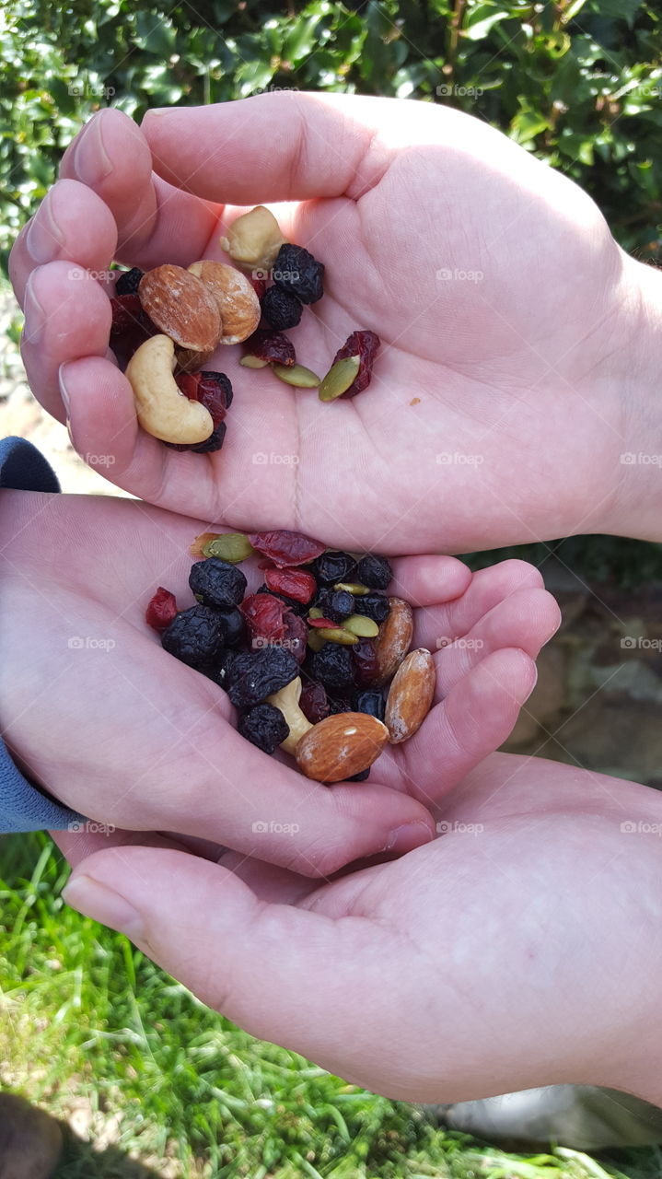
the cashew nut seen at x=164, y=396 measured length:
1 in
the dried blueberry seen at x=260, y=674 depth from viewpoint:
12 in
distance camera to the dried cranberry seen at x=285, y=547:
13 in
